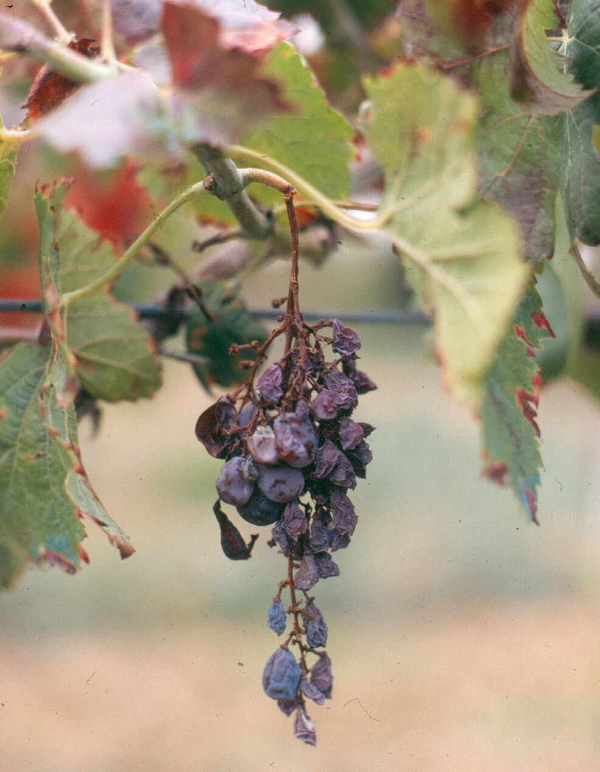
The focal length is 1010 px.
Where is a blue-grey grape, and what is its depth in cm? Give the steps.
Location: (281, 675)
Edges: (279, 698), (283, 648)
Span in pixels = sqrt((283 - 279)**2 + (698 - 648)**2) = 50 px
True span ~ 1.6 cm
Depth = focal length * true span / span in pixels = 1010 * 1.6 / 50 = 32.3 cm
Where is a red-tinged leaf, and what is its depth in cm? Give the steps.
Location: (515, 405)
Edges: (529, 516), (531, 285)
Span in pixels = sqrt((531 - 529)**2 + (516 - 285)**2) = 231 px
True span ~ 6.5 cm
Depth = focal length * true span / span in pixels = 1010 * 6.5 / 231 = 28.4 cm
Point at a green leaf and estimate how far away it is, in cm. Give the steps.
Location: (443, 217)
Edges: (403, 64), (478, 400)
Span in pixels = sqrt((478 - 403)**2 + (400 - 64)**2) = 344 px
True span ~ 8.7 cm
Depth = focal length * true span / span in pixels = 1010 * 8.7 / 344 = 25.5 cm
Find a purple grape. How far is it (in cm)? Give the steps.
Location: (216, 427)
Edges: (211, 454), (222, 397)
Span in pixels = sqrt((222 - 211)**2 + (454 - 397)**2) = 58 px
True span ~ 1.9 cm
Depth = focal length * true span / span in pixels = 1010 * 1.9 / 58 = 33.1 cm
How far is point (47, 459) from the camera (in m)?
0.362
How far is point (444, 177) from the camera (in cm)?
26.0
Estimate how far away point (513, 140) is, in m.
0.331
